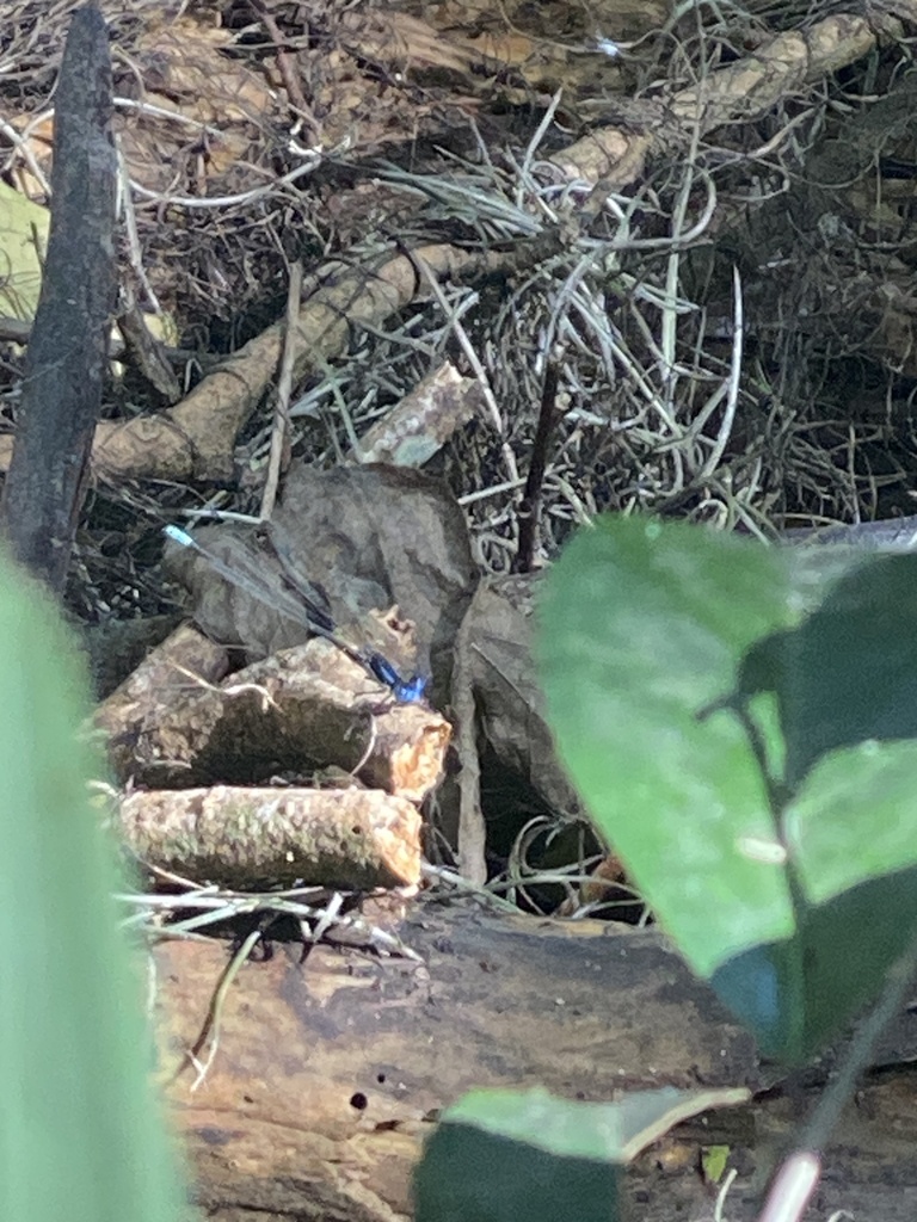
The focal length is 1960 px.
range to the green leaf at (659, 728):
23.6 centimeters
